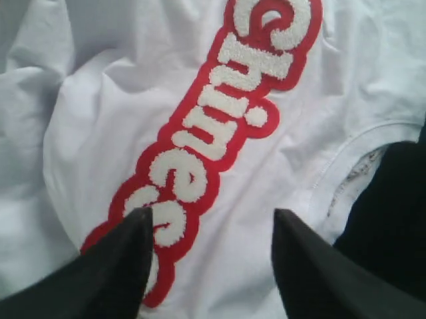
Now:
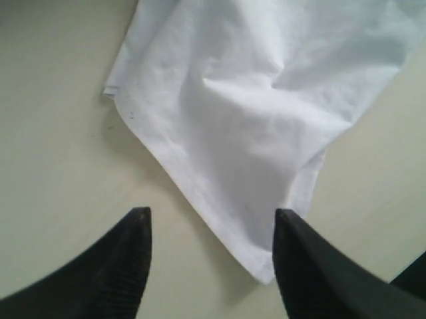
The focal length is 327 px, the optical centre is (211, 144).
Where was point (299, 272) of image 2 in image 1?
on the gripper
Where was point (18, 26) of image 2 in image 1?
out of view
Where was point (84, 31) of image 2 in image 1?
out of view
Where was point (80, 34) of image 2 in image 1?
out of view
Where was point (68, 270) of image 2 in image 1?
on the gripper
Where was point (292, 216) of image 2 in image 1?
on the gripper
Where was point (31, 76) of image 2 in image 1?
out of view
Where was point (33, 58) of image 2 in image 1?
out of view
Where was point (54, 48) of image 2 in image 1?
out of view
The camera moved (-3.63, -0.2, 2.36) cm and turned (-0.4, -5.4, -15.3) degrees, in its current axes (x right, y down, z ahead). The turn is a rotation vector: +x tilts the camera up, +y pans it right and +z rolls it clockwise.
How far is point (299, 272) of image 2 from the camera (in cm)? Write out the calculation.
In image 1: it moves with the camera, so can't triangulate
Depth by eye ≈ 9.1 cm
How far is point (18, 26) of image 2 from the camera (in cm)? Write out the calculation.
In image 1: out of view, so can't triangulate
Depth by eye ≈ 32.2 cm
